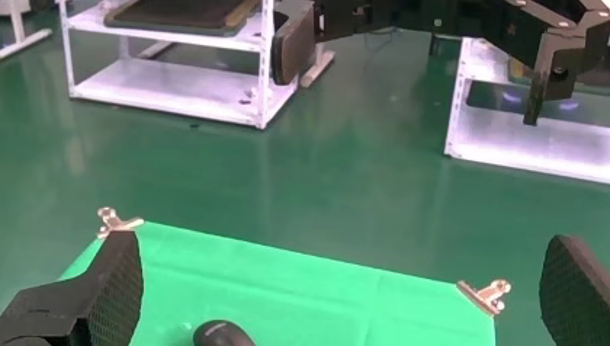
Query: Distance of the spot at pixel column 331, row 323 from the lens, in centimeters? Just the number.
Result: 78.8
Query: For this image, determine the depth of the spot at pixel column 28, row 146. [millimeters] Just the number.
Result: 2341
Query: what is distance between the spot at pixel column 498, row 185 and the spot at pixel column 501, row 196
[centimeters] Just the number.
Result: 7.5
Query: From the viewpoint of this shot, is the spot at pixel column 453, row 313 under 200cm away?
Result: yes
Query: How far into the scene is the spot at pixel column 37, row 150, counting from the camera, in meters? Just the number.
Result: 2.316
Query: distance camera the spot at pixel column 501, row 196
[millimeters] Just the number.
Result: 2167
